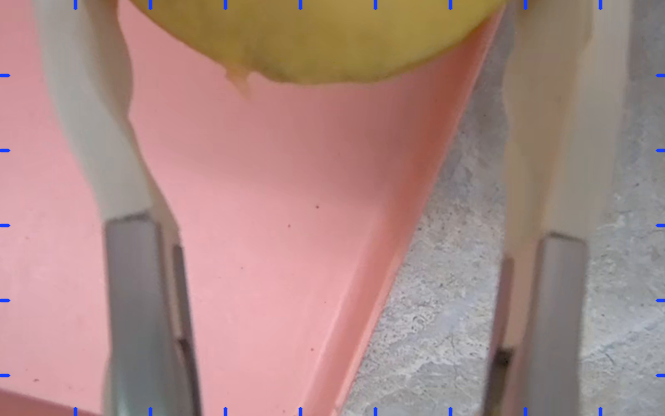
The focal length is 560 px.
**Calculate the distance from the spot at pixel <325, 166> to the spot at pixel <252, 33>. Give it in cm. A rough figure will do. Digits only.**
6

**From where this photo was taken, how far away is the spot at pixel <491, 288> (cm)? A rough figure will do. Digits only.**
17

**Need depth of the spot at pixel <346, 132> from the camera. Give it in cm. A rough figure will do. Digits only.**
15

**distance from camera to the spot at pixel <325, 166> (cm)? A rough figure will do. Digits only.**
15

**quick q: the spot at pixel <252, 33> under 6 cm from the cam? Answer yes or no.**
No

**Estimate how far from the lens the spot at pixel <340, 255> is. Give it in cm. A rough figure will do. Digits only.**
16

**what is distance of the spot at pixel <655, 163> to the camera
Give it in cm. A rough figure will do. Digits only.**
16

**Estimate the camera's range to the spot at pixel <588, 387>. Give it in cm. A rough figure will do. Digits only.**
19

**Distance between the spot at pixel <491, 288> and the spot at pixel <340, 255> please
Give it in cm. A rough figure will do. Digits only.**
5

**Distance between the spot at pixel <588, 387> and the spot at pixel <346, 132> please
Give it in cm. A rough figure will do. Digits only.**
12

